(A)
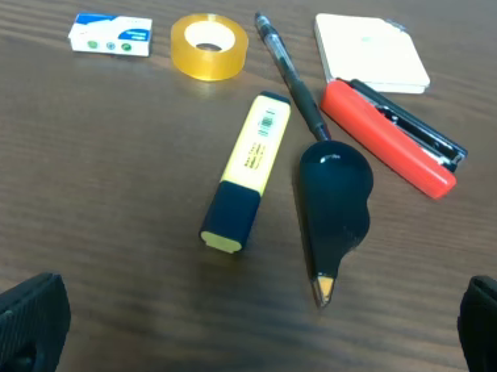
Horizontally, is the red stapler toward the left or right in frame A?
Right.
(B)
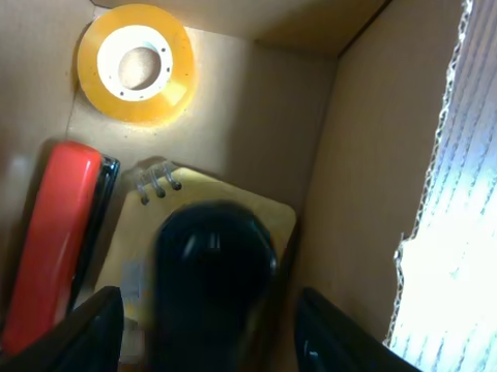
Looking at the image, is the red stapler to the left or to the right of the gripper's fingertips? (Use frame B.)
Left.
